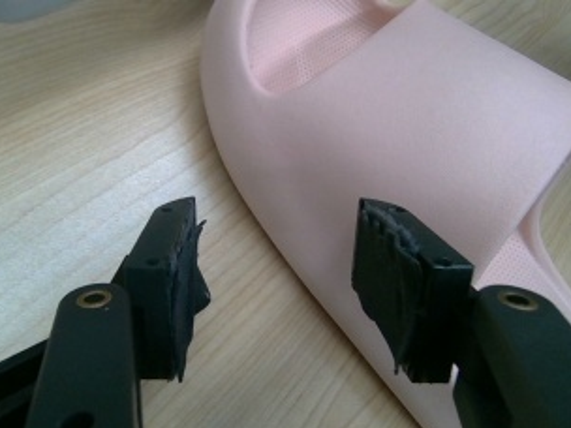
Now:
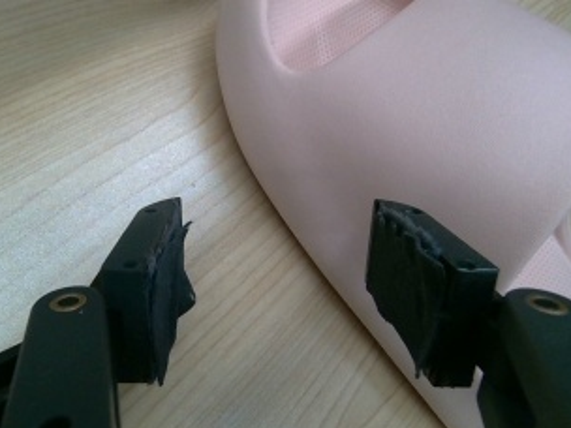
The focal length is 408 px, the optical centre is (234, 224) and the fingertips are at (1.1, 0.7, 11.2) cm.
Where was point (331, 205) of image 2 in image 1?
[308, 217]
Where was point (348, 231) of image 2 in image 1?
[324, 242]
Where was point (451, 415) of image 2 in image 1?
[428, 417]
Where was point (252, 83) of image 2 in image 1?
[233, 104]
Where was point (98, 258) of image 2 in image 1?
[89, 267]
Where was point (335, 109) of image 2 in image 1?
[310, 128]
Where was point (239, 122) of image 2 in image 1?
[222, 139]
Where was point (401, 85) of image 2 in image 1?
[370, 104]
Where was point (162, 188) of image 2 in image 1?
[150, 203]
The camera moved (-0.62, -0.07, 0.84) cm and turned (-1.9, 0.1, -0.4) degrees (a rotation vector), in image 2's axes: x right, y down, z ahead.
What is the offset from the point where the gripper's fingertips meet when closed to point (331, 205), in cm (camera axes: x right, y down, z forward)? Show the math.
Match in image 1: (308, 217)
Lens distortion: small
With the camera's turn undone = (308, 217) rotated by (1.9, -0.1, 0.4) degrees = (307, 204)
Shift in x = 307 − 331 = -24 px
Pixels from centre = 307 − 234 = 73 px
Depth = (focal length × move right − pixels from centre × move ahead) ÷ shift = (408 × (-0.62) − 73 × 0.84) ÷ (-24) = (-252.96 − 61.32) ÷ (-24) = -314.28 ÷ (-24) = 13.1 cm
Right of the camera = (x − centre x) × depth ÷ focal length = (331 − 234) × 13.1 ÷ 408 = 3.1 cm
Down from the camera = (y − centre y) × depth ÷ focal length = (205 − 224) × 13.1 ÷ 408 = -0.6 cm
Offset = (right, down, depth) − fingertips = (3.1, -0.6, 13.1) − (1.1, 0.7, 11.2) = (2.0, -1.3, 1.9) cm
Between the fingers? no
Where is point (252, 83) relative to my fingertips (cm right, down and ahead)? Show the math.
Match in image 1: (233, 104)
Lens distortion: small
With the camera's turn undone = (233, 104) rotated by (1.9, -0.1, 0.4) degrees = (233, 89)
Shift in x = 233 − 252 = -19 px
Pixels from centre = 233 − 234 = -1 px
Depth = (focal length × move right − pixels from centre × move ahead) ÷ shift = (408 × (-0.62) − (-1) × 0.84) ÷ (-19) = (-252.96 − (-0.84)) ÷ (-19) = -252.12 ÷ (-19) = 13.3 cm
Right of the camera = (x − centre x) × depth ÷ focal length = (252 − 234) × 13.3 ÷ 408 = 0.6 cm
Down from the camera = (y − centre y) × depth ÷ focal length = (83 − 224) × 13.3 ÷ 408 = -4.6 cm
Offset = (right, down, depth) − fingertips = (0.6, -4.6, 13.3) − (1.1, 0.7, 11.2) = (-0.5, -5.3, 2.1) cm
Between the fingers? no
